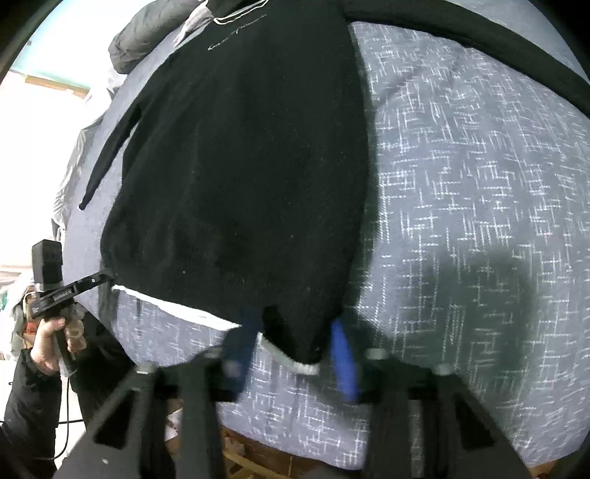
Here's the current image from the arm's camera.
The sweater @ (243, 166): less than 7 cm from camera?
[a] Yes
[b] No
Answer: b
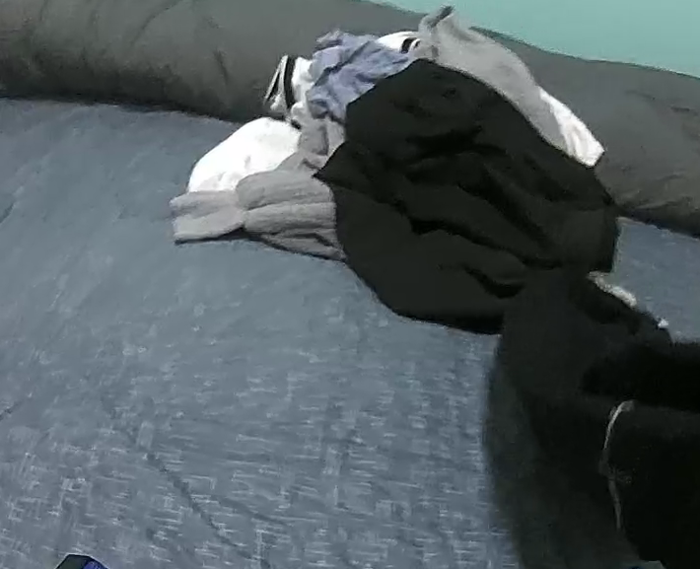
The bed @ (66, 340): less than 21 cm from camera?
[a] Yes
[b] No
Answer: b
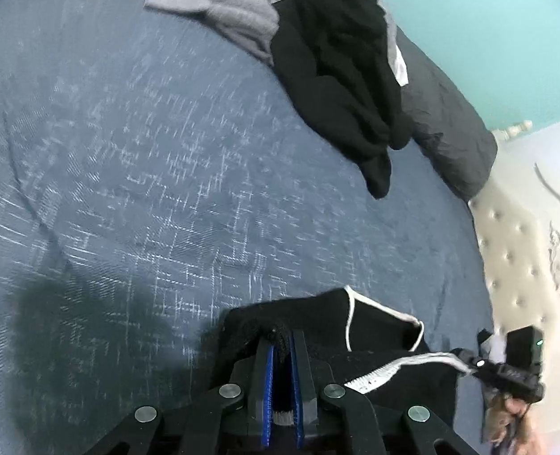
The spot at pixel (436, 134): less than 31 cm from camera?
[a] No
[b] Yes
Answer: a
